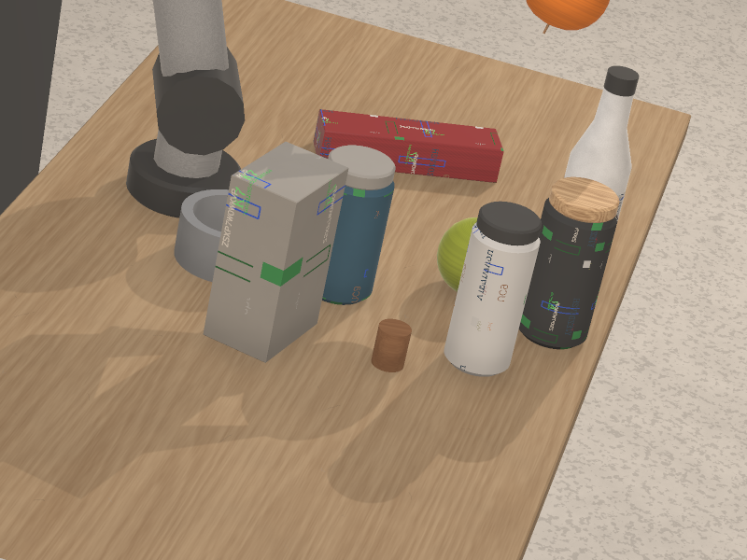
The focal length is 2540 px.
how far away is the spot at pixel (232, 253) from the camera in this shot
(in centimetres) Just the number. 222
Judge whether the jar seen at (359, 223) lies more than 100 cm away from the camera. Yep
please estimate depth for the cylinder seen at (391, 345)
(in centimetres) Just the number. 226
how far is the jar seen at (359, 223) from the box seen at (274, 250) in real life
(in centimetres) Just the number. 14
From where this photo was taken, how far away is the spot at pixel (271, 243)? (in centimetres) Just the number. 220
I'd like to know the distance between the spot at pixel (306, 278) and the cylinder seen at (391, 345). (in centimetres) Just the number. 10
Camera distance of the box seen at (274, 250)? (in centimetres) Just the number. 220
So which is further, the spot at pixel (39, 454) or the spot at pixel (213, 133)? spot at pixel (213, 133)
